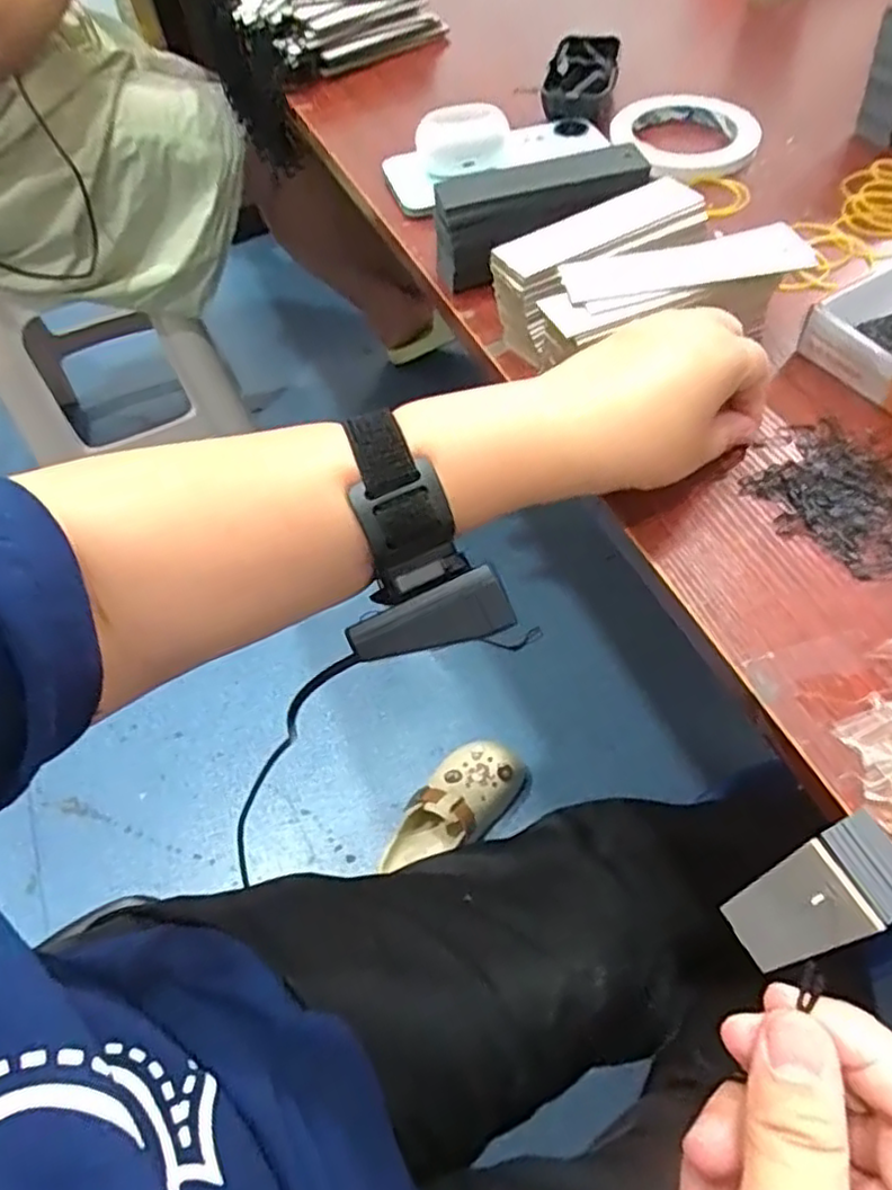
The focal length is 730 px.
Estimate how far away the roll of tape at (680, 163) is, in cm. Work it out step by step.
Edges: (609, 136), (761, 136)
Physical size ≈ 11.0 cm
Apparent size = 761 - 609 = 152 px
Depth = focal length × physical size / apparent size = 730 × 11.0 / 152 = 52.8 cm
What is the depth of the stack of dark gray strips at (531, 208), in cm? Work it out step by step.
Edges: (434, 223), (650, 177)
Physical size ≈ 13.3 cm
Apparent size = √((650 - 434)² + (223 - 177)²) = 221 px
Depth = focal length × physical size / apparent size = 730 × 13.3 / 221 = 43.9 cm
